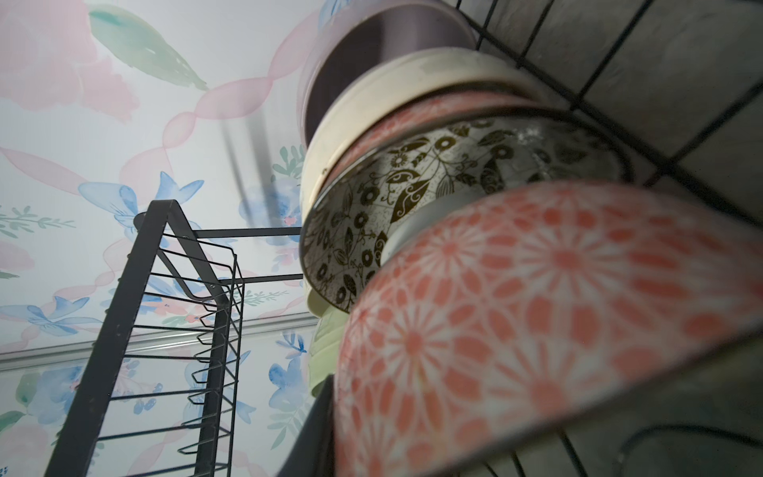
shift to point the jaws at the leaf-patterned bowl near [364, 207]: 0 cm to the left; 4 cm up
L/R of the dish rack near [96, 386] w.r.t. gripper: Left
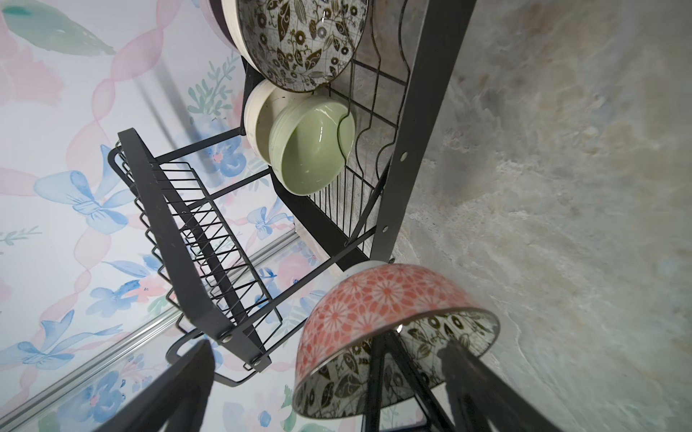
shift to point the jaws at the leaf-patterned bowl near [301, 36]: 3 cm to the left; 13 cm up
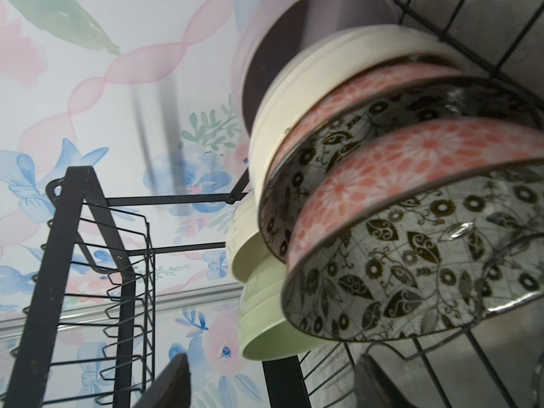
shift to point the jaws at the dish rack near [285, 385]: 1 cm to the right; 26 cm down
